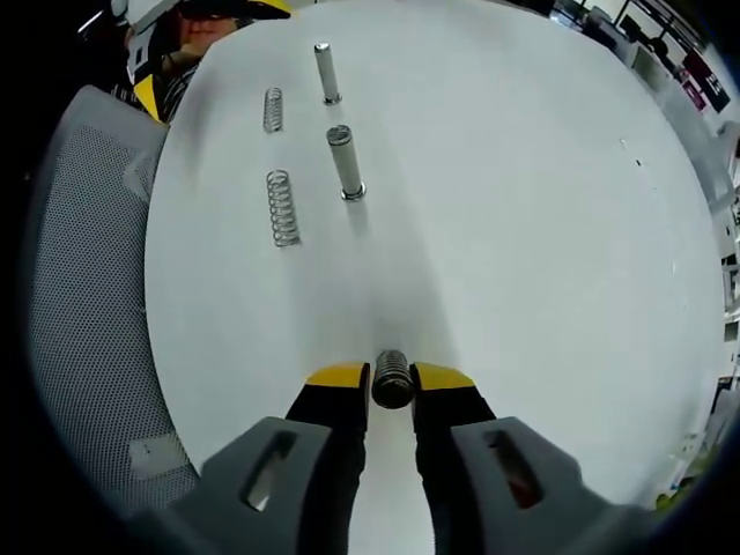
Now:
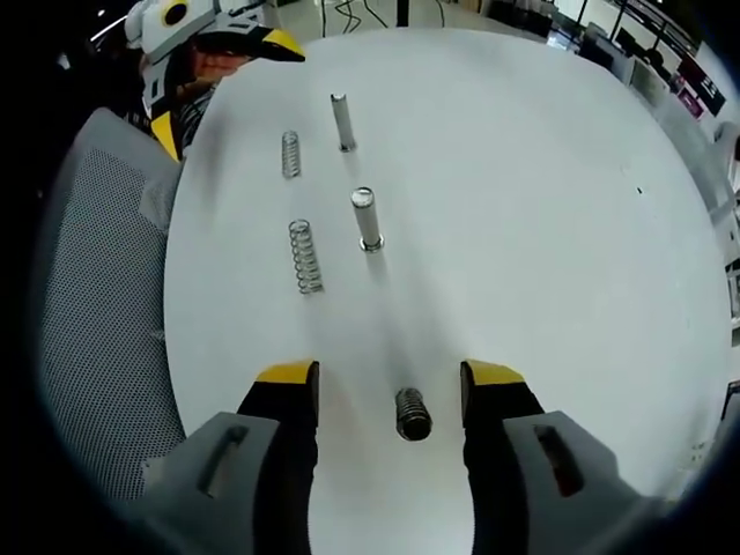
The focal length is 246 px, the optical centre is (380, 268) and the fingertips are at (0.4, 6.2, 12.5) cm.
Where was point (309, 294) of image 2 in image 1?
[286, 247]
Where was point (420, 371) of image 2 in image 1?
[402, 331]
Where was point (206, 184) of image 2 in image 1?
[190, 148]
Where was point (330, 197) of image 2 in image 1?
[311, 149]
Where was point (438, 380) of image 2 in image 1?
[422, 342]
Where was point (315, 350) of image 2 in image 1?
[291, 309]
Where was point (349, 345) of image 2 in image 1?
[327, 301]
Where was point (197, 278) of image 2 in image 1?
[176, 242]
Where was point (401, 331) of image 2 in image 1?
[382, 286]
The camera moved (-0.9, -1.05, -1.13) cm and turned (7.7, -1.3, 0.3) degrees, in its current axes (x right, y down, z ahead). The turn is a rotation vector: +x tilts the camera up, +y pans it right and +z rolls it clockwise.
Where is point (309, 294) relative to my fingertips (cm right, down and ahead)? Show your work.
Same point in image 1: (286, 247)
Lens distortion: too large to triangulate
Depth: about 16.3 cm
Right of the camera = (x - centre x) * depth / focal length = (309 - 380) * 16.3 / 246 = -4.7 cm
Down from the camera = (y - centre y) * depth / focal length = (294 - 268) * 16.3 / 246 = 1.7 cm
From the fingertips = (right, down, depth) - fingertips = (-4.7, 1.7, 16.3) - (0.4, 6.2, 12.5) = (-5.1, -4.5, 3.8) cm
Between the fingers? no
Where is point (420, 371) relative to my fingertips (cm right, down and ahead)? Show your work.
Same point in image 1: (402, 331)
Lens distortion: too large to triangulate
Depth: about 14.3 cm
Right of the camera: about 2.5 cm
Down from the camera: about 6.5 cm
From the fingertips = (right, down, depth) - fingertips = (2.5, 6.5, 14.3) - (0.4, 6.2, 12.5) = (2.1, 0.3, 1.8) cm
Between the fingers? no
